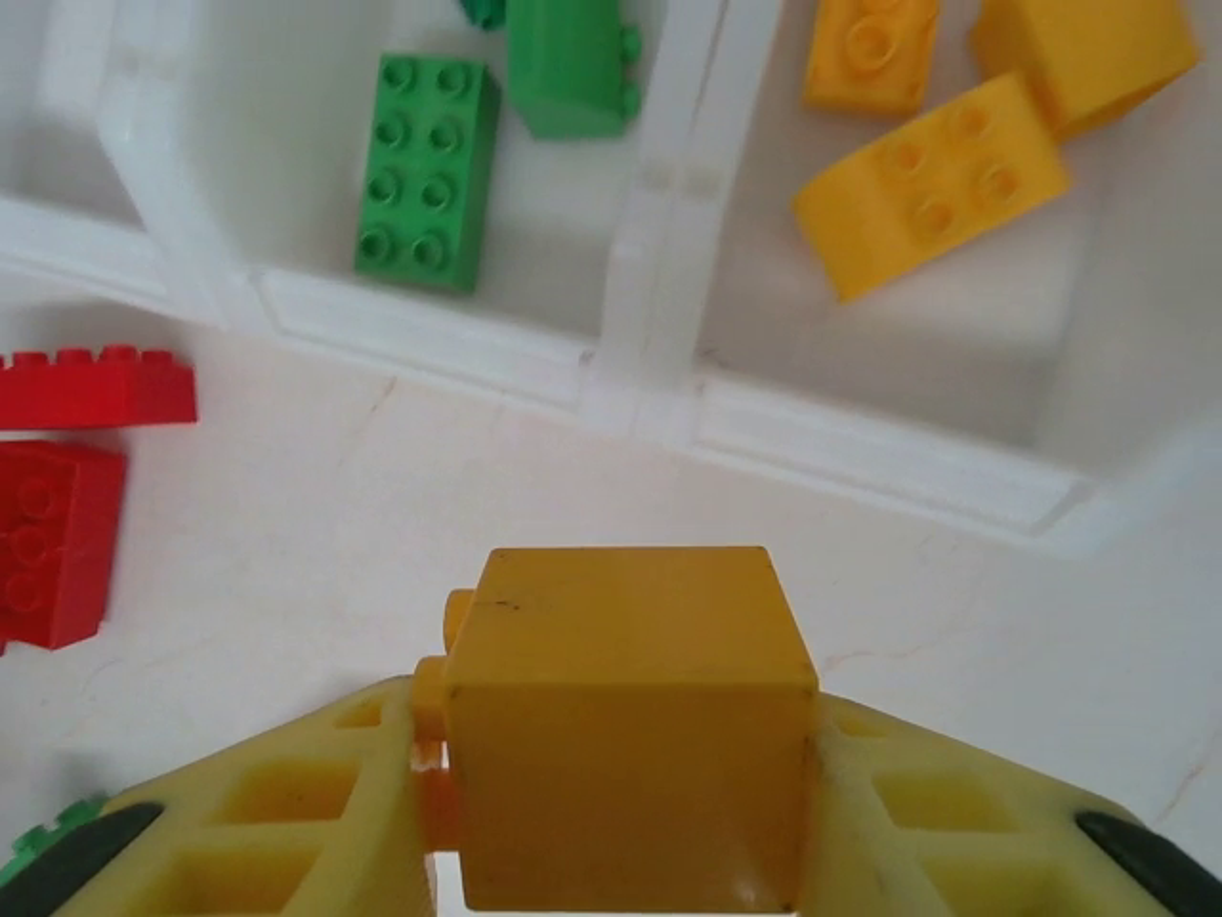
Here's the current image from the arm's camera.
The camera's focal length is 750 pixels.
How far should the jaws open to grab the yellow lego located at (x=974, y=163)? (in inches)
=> around 1.2 in
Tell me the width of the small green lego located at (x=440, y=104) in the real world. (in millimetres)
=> around 35 mm
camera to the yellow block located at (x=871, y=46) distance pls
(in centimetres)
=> around 20.2 cm
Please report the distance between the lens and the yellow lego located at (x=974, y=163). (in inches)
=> around 6.9 in
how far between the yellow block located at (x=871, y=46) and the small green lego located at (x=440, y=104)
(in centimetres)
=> around 12.0 cm
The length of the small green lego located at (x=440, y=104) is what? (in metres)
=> around 0.062 m
